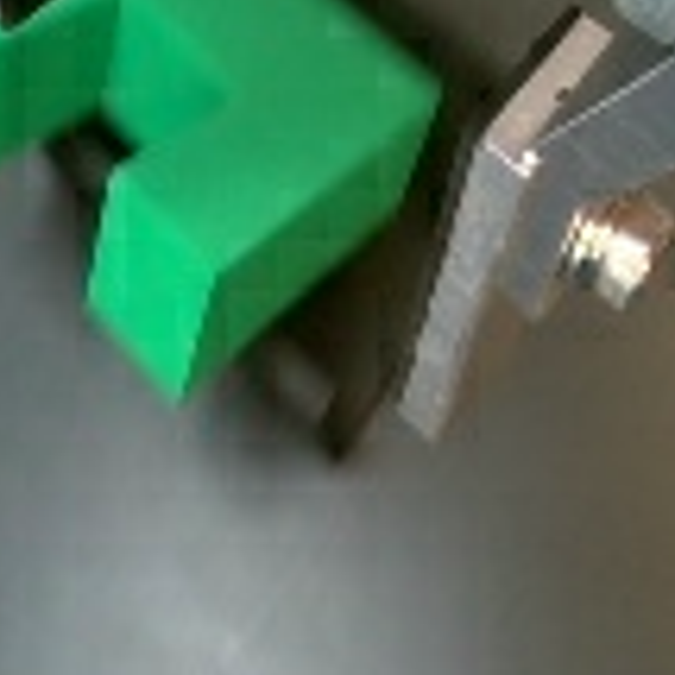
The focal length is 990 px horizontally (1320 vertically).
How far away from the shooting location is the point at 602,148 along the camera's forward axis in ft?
0.338

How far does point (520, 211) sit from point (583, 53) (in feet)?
0.045

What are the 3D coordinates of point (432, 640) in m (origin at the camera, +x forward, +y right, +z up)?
(0.276, 0.025, -0.062)

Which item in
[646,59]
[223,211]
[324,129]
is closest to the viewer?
[646,59]

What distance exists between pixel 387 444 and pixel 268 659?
5.7cm

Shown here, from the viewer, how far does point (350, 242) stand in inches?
10.58

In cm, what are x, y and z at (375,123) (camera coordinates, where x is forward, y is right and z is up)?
(25.8, 0.9, 4.1)

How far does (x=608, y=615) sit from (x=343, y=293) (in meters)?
0.096

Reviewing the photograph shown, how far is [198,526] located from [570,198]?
0.650 ft

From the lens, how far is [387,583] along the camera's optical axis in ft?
0.920

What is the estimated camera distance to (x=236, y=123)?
236mm

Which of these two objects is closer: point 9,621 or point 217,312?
point 217,312

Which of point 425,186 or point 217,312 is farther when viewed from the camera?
point 425,186

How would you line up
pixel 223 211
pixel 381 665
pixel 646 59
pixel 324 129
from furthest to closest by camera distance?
pixel 381 665 → pixel 324 129 → pixel 223 211 → pixel 646 59

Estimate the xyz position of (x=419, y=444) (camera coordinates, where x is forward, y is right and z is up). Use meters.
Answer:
(0.288, 0.022, -0.023)

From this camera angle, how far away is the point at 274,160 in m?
0.233

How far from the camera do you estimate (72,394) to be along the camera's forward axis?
0.298m

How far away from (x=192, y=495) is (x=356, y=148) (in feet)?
0.306

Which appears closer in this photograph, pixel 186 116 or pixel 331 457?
pixel 186 116

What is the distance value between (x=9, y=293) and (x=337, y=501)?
0.380ft

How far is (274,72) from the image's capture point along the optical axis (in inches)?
10.02

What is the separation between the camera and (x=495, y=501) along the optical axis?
28.4cm

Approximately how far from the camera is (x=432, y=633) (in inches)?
10.90
